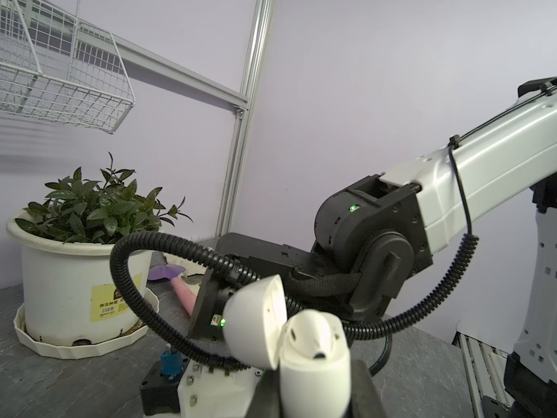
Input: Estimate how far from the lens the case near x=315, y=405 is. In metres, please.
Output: Somewhere near 0.069m.
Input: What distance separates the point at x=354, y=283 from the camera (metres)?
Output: I'd estimate 0.158m.
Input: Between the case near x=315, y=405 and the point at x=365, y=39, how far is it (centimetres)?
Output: My estimate is 81.4cm.
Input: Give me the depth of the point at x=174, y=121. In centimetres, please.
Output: It's about 70.1cm away.
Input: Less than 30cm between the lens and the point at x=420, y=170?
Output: yes
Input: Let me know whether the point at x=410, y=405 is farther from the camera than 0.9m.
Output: no
